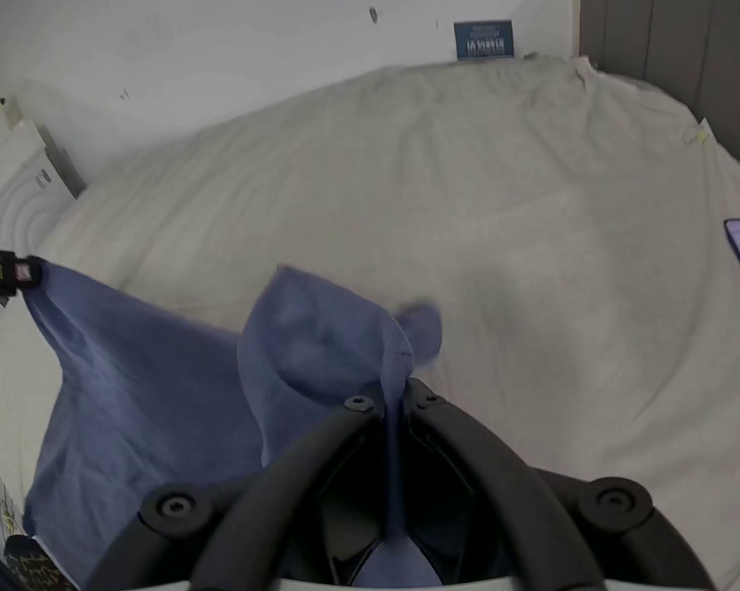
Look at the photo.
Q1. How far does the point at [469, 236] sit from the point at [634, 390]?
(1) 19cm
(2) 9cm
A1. (1)

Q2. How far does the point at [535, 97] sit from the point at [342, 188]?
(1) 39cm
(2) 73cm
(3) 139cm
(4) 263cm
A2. (1)

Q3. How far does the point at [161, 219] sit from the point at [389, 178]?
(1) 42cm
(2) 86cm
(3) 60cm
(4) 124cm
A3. (1)

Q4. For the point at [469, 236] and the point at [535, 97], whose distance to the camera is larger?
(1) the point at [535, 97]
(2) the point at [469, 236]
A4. (1)

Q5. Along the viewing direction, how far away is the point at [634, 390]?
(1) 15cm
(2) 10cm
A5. (1)

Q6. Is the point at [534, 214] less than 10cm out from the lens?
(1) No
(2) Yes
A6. (1)

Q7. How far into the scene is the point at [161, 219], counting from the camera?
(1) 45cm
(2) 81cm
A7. (1)

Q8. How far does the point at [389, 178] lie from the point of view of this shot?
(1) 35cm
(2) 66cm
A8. (1)

